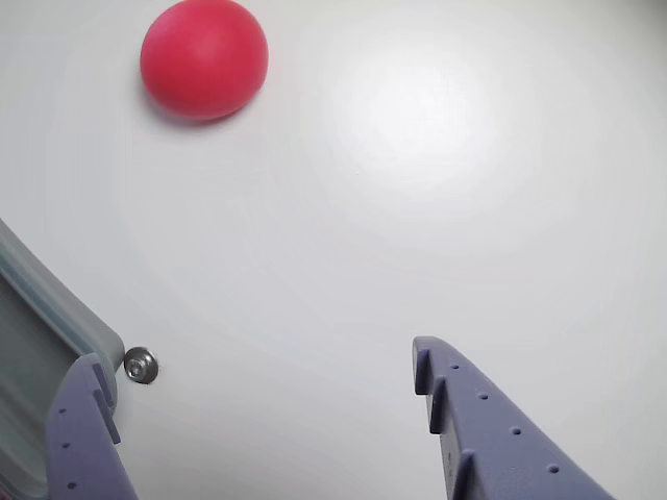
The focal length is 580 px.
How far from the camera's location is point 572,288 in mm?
285

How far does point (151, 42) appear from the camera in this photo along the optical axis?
21.7cm

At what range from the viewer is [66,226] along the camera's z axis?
276mm

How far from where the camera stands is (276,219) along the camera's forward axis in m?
0.28

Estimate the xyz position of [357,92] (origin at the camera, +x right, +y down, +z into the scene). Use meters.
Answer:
(-0.009, -0.078, 0.282)

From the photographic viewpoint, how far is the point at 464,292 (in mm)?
284

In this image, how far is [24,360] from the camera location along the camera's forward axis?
10.34 inches

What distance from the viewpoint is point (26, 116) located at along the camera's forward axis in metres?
0.28

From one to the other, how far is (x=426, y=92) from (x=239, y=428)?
0.20m

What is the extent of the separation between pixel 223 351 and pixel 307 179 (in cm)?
9.7

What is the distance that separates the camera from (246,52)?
22.5 centimetres

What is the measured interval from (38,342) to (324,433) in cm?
17.0

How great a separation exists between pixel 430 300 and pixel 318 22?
0.514ft

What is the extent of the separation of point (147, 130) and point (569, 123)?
22.6 cm

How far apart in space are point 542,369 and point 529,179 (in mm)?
99

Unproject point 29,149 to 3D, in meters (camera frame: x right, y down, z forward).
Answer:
(-0.206, -0.058, 0.276)

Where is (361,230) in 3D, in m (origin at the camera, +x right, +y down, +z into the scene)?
(-0.007, -0.008, 0.282)

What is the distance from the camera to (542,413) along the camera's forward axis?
0.28 metres
